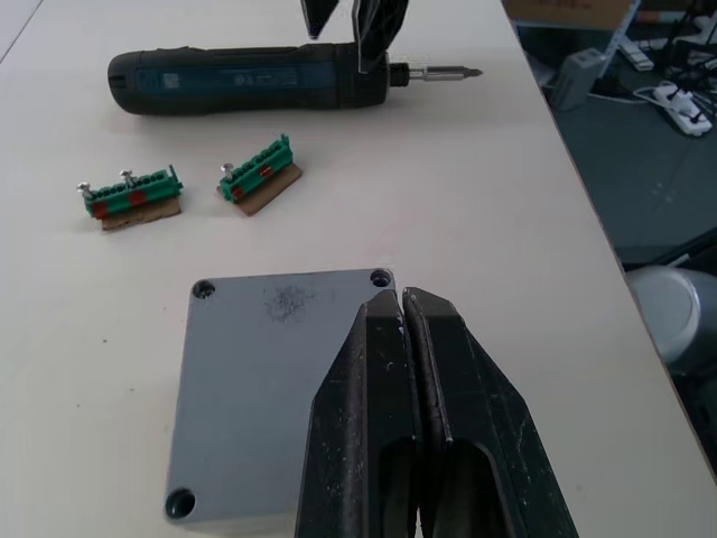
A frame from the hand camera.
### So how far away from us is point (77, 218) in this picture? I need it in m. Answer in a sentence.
In camera coordinates, point (77, 218) has a depth of 0.238 m.

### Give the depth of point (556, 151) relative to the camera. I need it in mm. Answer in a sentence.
From the lens, point (556, 151) is about 284 mm away.

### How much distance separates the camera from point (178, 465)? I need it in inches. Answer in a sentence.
The distance between the lens and point (178, 465) is 4.7 in.

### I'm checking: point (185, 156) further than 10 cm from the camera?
yes

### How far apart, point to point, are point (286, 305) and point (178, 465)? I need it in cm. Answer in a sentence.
The direct distance between point (286, 305) and point (178, 465) works out to 5.6 cm.

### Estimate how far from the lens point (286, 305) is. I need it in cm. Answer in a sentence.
The distance from the camera to point (286, 305) is 14.7 cm.

